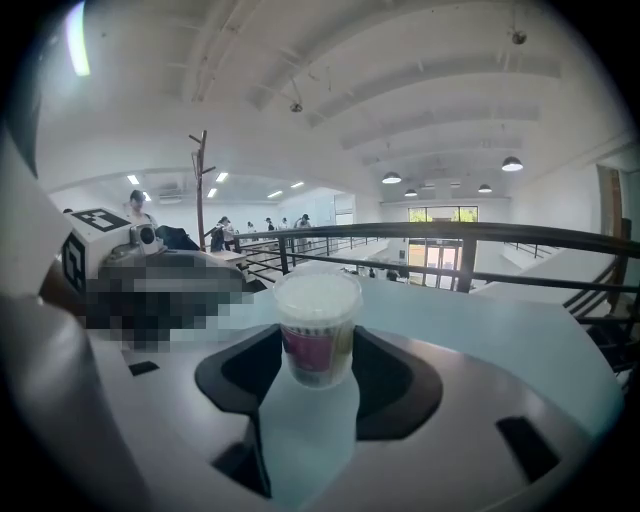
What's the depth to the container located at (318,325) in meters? About 0.07 m
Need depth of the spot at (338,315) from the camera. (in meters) About 0.08 m
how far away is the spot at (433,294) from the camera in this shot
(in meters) About 0.50 m
